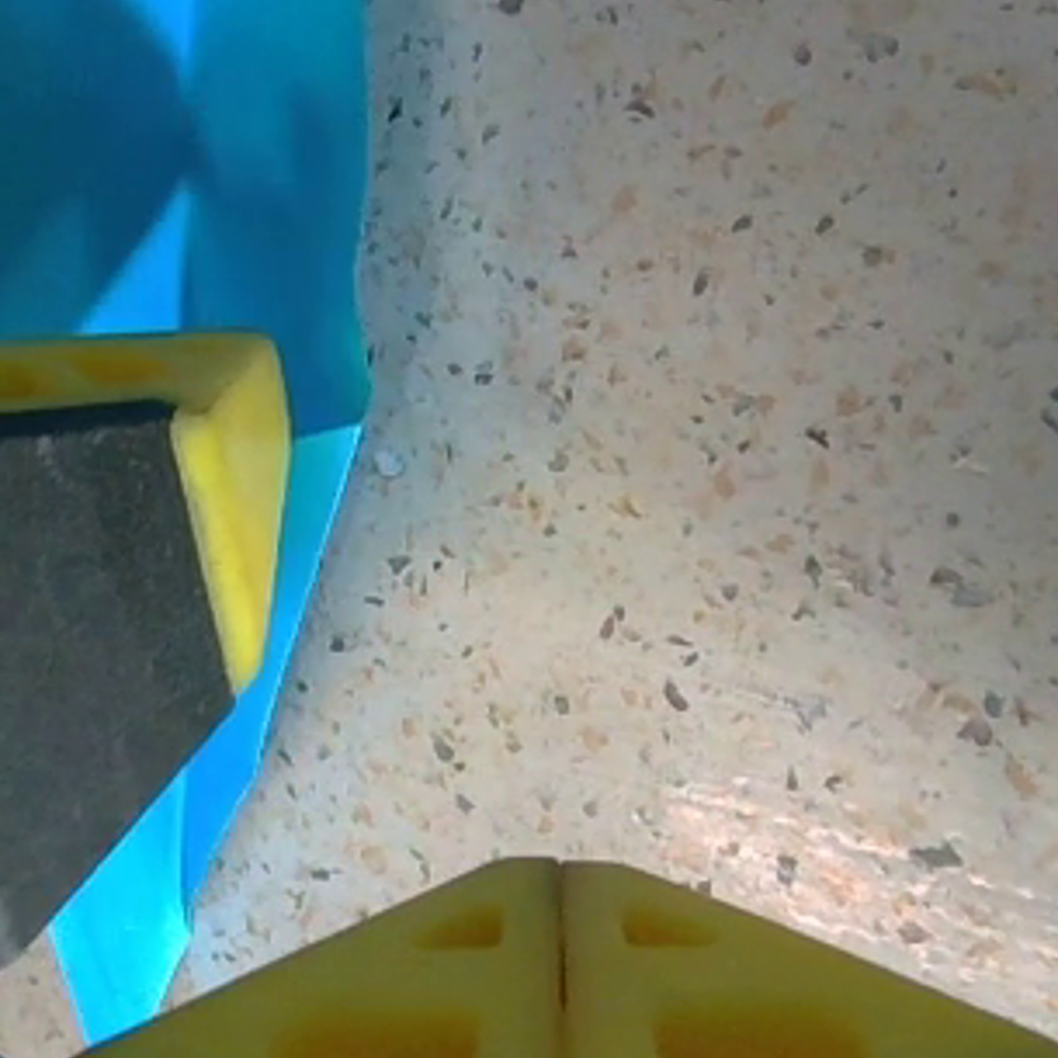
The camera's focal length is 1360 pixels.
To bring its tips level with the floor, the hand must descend 0.062 metres.
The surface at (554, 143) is 0.000 metres above the floor.
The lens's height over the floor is 0.134 metres.
